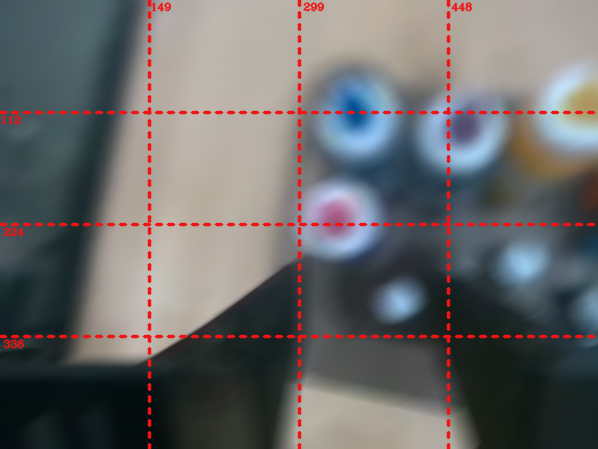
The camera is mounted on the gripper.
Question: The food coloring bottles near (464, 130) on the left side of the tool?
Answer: No

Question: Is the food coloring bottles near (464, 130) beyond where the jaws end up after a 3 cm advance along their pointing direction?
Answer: Yes

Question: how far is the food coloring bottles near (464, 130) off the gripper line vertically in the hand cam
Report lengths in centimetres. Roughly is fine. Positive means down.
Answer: -4

